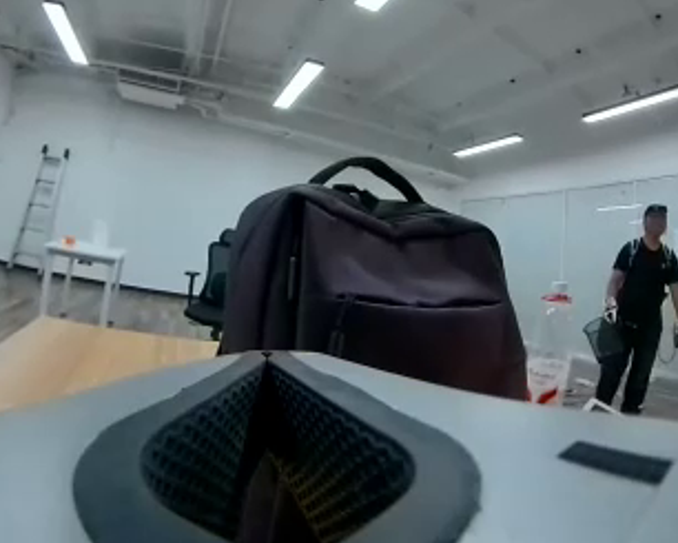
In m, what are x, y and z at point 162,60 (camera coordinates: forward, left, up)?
(3.507, 2.320, 2.805)

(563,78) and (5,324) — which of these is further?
(563,78)

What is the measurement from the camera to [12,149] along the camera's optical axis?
3.12 m

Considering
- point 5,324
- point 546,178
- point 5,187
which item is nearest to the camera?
point 5,324

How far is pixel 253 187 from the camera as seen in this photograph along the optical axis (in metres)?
4.75

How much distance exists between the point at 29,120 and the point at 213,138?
9.320 ft

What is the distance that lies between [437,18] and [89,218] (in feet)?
16.78

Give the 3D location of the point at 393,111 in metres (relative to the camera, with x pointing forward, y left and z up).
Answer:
(5.232, -0.988, 2.594)

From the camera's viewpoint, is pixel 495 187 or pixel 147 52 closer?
pixel 147 52

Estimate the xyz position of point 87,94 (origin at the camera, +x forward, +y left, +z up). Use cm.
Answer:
(349.7, 358.8, 245.6)

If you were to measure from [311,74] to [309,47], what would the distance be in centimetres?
106.9

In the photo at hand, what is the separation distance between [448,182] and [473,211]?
2.214ft

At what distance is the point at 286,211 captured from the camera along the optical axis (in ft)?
0.92

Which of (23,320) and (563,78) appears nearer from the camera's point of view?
(23,320)

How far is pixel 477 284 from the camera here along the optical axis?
1.193 feet

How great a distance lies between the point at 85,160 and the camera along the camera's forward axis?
3.65 meters

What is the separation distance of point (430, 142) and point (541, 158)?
1812 millimetres

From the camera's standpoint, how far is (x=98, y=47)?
9.949 ft

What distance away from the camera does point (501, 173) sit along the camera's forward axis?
5.54m

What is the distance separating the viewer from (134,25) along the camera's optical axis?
2809mm

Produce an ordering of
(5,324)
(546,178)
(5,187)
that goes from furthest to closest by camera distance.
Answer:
(546,178)
(5,187)
(5,324)

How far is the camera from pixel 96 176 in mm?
3757

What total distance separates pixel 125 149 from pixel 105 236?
6.789 ft
